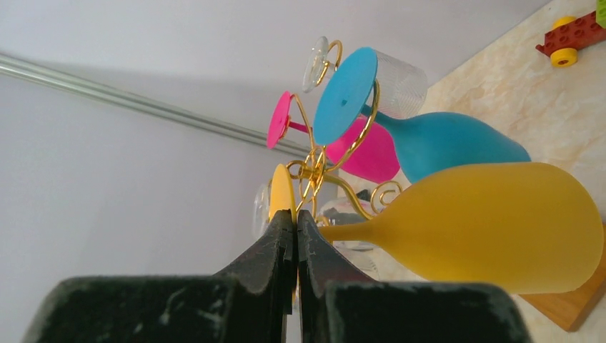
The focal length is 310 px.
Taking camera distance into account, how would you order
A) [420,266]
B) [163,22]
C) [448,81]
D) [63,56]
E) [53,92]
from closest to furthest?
1. [420,266]
2. [163,22]
3. [448,81]
4. [63,56]
5. [53,92]

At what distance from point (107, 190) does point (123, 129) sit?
15.8cm

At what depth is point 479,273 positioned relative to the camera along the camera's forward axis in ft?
0.514

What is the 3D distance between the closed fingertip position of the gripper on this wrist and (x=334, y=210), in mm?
272

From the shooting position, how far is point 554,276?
0.531ft

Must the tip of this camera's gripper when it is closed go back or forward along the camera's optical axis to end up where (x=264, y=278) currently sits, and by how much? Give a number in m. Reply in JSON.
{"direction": "back", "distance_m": 0.078}

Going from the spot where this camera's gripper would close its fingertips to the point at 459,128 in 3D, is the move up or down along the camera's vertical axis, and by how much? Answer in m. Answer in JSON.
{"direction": "up", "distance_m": 0.055}

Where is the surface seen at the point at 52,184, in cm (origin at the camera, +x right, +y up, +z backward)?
(-54.9, -2.5, -66.8)

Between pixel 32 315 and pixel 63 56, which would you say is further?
pixel 63 56

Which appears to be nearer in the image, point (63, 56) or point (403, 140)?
point (403, 140)

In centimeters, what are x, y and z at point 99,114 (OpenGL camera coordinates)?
(-49.9, 14.4, -75.0)

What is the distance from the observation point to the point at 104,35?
23.85 inches

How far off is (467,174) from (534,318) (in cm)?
33.4

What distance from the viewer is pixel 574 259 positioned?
0.160 meters

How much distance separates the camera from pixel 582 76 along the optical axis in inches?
15.53

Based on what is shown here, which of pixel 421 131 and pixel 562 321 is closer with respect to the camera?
pixel 421 131

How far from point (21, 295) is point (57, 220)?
0.150 m

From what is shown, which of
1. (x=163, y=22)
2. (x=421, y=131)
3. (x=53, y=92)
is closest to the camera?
(x=421, y=131)

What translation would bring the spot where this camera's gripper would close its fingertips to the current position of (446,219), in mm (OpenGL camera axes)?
(77, -3, -8)

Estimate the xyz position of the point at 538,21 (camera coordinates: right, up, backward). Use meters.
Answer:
(0.361, 0.234, -0.469)

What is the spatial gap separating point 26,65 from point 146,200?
1.311ft

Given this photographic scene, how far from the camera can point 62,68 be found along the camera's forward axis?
70.5cm

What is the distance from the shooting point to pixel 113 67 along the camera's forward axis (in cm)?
69.2

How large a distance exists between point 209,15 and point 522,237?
57.5 cm

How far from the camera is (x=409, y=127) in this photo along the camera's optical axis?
0.236 metres

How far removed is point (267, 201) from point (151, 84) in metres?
0.544

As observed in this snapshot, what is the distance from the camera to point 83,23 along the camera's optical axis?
580mm
